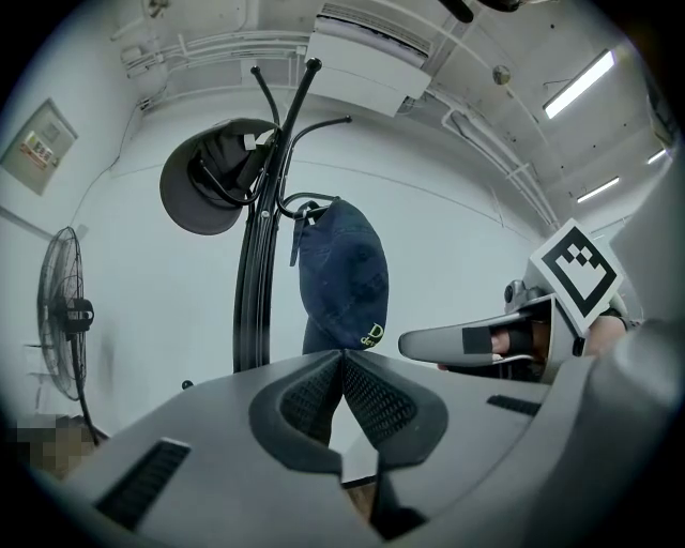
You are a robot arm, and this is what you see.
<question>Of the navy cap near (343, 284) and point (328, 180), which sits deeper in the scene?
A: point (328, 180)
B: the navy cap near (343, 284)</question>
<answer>A</answer>
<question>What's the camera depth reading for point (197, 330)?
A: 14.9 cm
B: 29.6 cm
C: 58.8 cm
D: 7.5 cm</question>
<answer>C</answer>
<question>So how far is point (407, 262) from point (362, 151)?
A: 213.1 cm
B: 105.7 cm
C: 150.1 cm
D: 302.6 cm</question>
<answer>B</answer>
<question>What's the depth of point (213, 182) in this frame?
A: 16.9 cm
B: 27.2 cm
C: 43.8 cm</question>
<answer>A</answer>
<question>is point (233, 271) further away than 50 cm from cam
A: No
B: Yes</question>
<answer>B</answer>
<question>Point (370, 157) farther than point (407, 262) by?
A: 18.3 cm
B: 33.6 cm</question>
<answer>A</answer>
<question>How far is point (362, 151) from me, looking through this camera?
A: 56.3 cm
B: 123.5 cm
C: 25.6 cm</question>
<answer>B</answer>
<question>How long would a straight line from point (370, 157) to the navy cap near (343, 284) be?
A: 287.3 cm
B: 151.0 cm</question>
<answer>B</answer>
